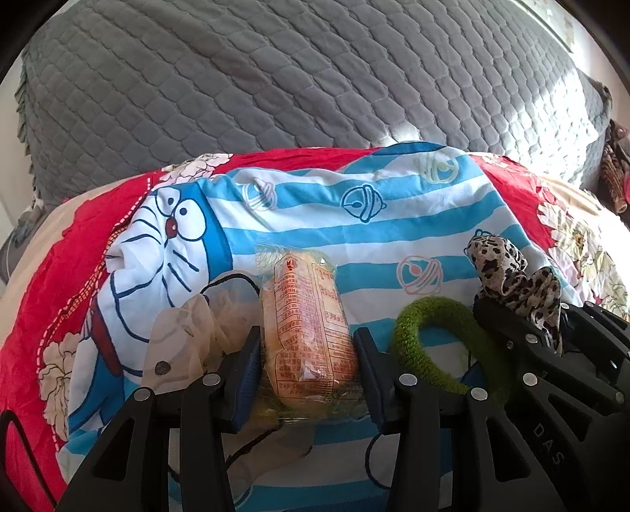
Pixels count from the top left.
Input: How far is the point at (x=263, y=104) from me, looking through this camera? I need it in millimeters. Leave out the unit.
Output: 325
Input: how far the point at (x=304, y=377) from the point at (x=479, y=312)
I need it in millimeters. Leave out the unit.
Output: 111
Input: The point at (x=333, y=429) is how far from the camera? I need it in millimeters. Leave out the unit.
Output: 107
Input: In this photo, does the point at (x=304, y=377) lie less than 60 millimeters from the point the shot was taken from?
Output: nope
Input: Nearer to camera: the point at (x=223, y=117), or the point at (x=293, y=440)?
Output: point at (x=293, y=440)
Input: How far is the point at (x=333, y=429) to the point at (x=223, y=117)? I need it in millimeters. Leave out the unit.
Output: 433
Input: Looking at this photo, what's the depth of the point at (x=479, y=312)? I need it in millimeters. Leave out the unit.
Output: 123
Input: Depth of the point at (x=214, y=157) from the viewer? I need it in millimeters. Leave out the unit.
Output: 297
